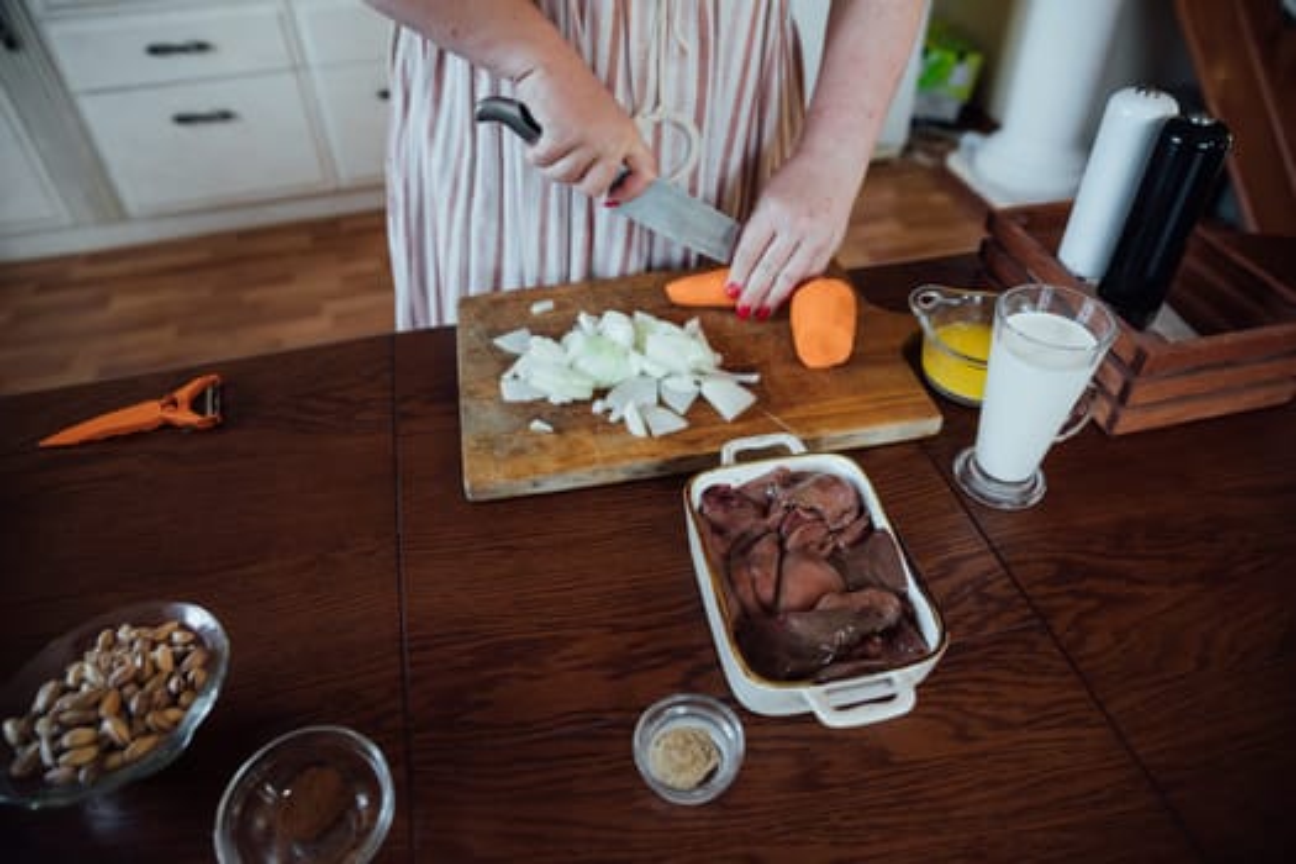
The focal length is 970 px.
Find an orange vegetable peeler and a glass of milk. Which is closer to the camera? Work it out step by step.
Orange vegetable peeler: pixel (151, 415), depth ~ 73.6 cm
Glass of milk: pixel (1033, 388), depth ~ 62.0 cm
Compare the depths: 62.0 < 73.6
Closer to the camera: glass of milk
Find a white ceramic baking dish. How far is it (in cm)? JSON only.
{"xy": [722, 613], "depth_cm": 54.5}
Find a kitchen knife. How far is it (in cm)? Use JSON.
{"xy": [645, 206], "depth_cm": 77.7}
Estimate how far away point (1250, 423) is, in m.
0.732
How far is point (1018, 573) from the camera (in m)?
0.632
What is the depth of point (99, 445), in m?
0.732
